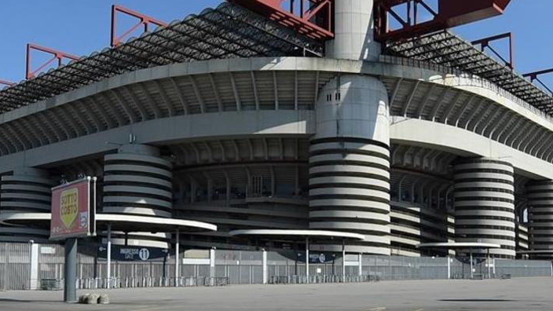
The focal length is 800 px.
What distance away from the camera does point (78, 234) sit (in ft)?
109

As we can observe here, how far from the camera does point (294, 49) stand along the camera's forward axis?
233 feet

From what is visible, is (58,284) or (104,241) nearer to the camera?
(58,284)

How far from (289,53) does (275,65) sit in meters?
4.30

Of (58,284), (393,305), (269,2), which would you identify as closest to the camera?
(393,305)

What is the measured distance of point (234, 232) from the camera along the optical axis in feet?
219

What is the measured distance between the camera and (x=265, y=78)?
226ft

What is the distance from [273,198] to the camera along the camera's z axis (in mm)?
79766

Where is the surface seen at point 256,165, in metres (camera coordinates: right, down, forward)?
(-2.00, 0.97, 79.87)

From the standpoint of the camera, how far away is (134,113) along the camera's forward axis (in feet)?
250

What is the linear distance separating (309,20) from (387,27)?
6.99 metres

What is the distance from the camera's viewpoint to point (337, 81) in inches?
2708

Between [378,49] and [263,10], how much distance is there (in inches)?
642

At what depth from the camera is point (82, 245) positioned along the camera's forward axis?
162 feet

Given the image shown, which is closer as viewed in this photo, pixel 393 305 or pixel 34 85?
pixel 393 305

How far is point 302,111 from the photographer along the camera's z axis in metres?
70.9

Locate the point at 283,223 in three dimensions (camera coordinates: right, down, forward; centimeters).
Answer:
(67, 674, 7958)

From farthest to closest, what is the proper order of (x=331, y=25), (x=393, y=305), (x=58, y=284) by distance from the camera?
(x=331, y=25)
(x=58, y=284)
(x=393, y=305)

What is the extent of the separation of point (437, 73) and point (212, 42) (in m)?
20.8

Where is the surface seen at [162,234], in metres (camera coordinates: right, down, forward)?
(-10.71, 7.43, 75.58)

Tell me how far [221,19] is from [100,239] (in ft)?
76.7

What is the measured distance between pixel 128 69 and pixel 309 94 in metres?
17.4

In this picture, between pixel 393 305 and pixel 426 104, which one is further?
pixel 426 104
